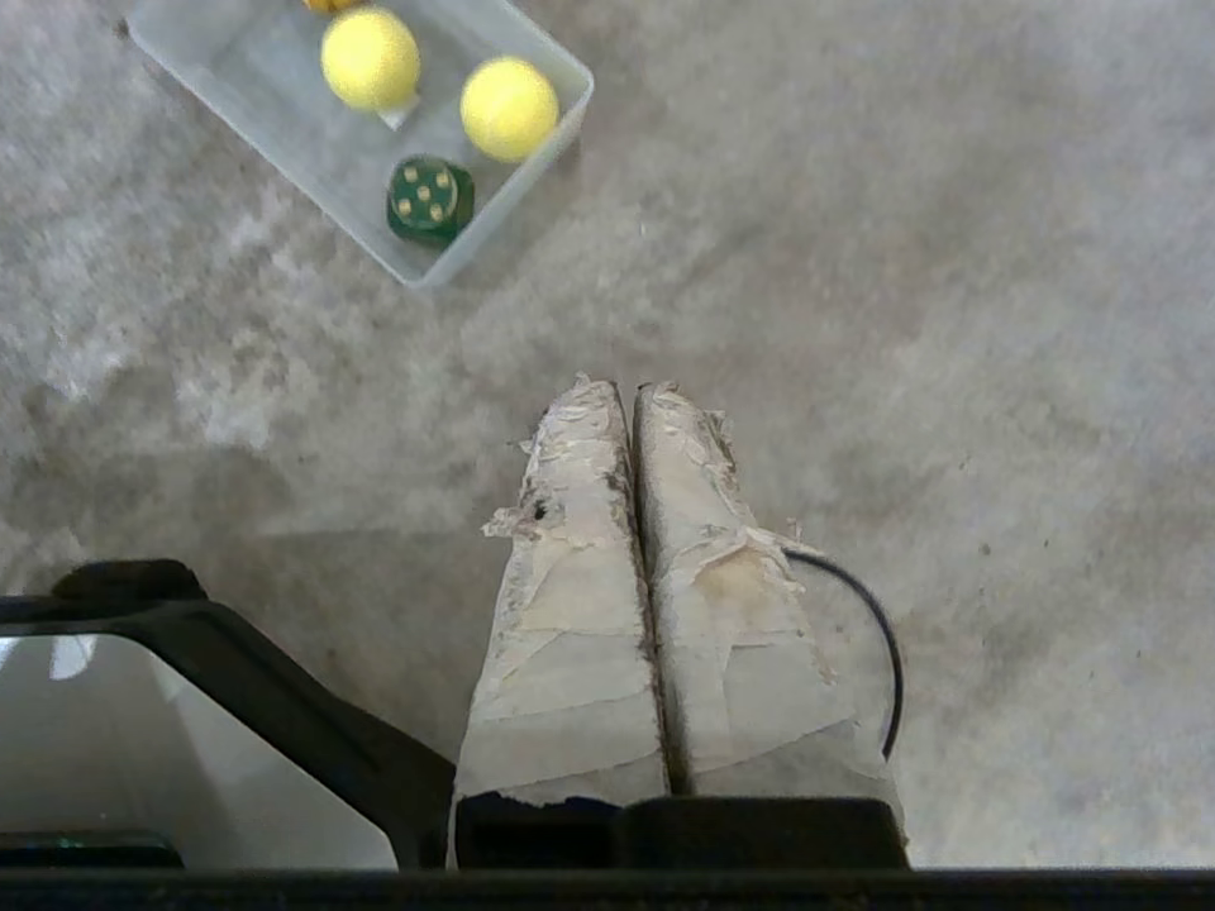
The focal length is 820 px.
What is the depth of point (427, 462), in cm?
60.6
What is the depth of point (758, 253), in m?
0.58
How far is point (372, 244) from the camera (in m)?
0.60
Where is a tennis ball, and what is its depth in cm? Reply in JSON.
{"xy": [510, 99], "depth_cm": 53.5}
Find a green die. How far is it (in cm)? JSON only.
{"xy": [427, 200], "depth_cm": 54.7}
